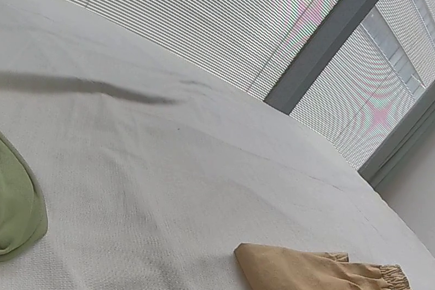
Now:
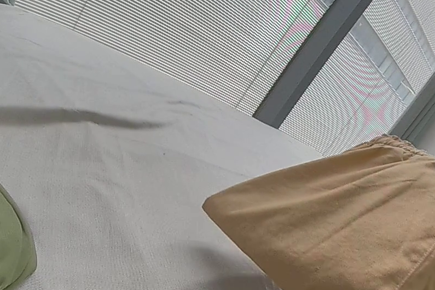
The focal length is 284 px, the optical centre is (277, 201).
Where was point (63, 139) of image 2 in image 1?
[77, 108]
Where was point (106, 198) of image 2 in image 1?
[121, 167]
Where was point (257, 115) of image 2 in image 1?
[268, 100]
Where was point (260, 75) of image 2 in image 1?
[273, 60]
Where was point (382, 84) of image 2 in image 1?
[392, 77]
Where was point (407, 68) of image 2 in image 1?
[419, 62]
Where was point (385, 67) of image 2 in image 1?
[396, 60]
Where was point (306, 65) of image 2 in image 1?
[319, 51]
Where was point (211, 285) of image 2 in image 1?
[226, 259]
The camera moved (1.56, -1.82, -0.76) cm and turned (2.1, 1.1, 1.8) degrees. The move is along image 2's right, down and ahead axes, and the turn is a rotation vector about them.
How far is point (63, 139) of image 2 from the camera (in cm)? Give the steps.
Match in image 1: (77, 108)
Lens distortion: too large to triangulate
Depth by eye ≈ 31.6 cm
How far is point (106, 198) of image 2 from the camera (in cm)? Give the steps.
Match in image 1: (121, 167)
Lens distortion: too large to triangulate
Depth by eye ≈ 29.7 cm
